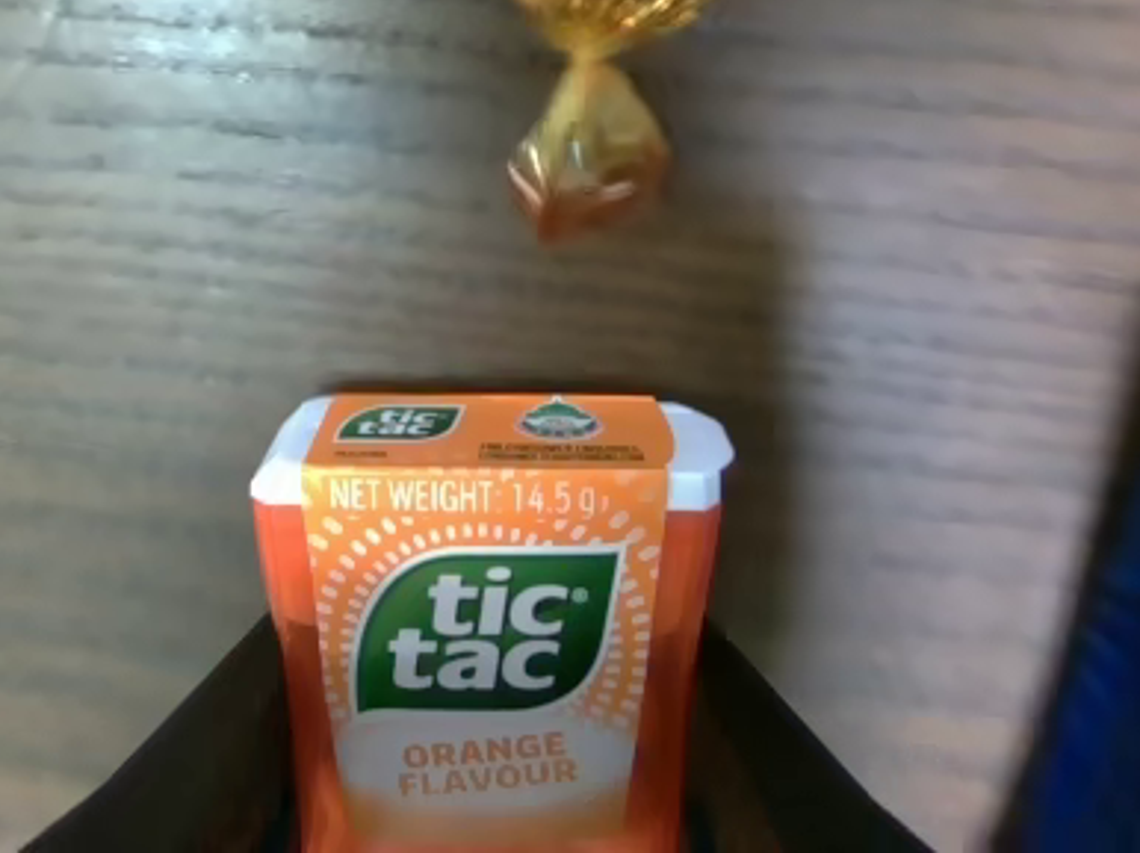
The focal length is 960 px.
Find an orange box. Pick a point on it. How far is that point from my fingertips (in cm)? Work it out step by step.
Where the fingertips would meet: at (472, 678), depth ≈ 9.6 cm
Orange box: at (485, 523), depth ≈ 7.4 cm
Ahead = object depth − fingertip depth = 7.4 − 9.6 = -2.2 cm
Right of the fingertips ≈ 0.1 cm
Down from the fingertips ≈ -2.0 cm
Total distance = √(ahead² + right² + down²) = √((-2.2)² + 0.1² + (-2.0)²) = 3.0 cm
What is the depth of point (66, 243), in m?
0.093
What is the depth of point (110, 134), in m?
0.090
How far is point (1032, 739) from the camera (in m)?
0.106
